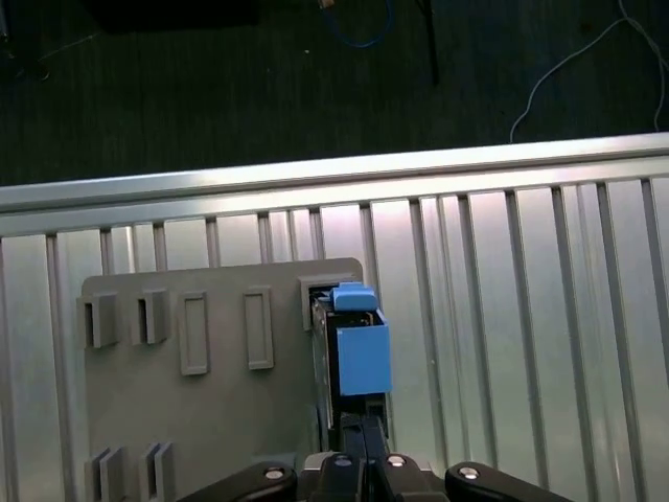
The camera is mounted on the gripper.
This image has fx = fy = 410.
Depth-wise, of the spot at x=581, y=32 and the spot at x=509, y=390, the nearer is the spot at x=509, y=390.
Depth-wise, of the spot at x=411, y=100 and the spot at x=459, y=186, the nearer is the spot at x=459, y=186.
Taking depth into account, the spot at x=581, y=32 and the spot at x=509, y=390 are 131.4 cm apart.
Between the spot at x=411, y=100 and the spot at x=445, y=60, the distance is 16.2 cm.
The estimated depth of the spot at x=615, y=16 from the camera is 122.6 cm.
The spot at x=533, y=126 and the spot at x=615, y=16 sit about 44.2 cm from each other.
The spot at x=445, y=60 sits 116.8 cm from the camera.
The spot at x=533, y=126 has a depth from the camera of 117.4 cm.
